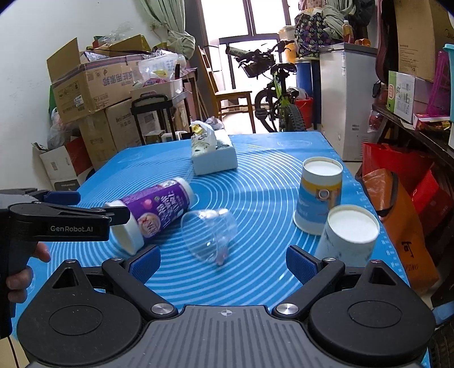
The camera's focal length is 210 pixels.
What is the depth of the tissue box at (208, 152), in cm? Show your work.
Real size ≈ 8.6 cm
Endpoints: (191, 156), (234, 147)
Size in pixels = √((234 - 191)² + (156 - 147)²) = 44 px
Distance = focal length · real size / size in pixels = 210 · 8.6 / 44 = 41.0 cm
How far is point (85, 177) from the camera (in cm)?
97.1
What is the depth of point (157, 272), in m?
0.24
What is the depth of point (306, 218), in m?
0.26
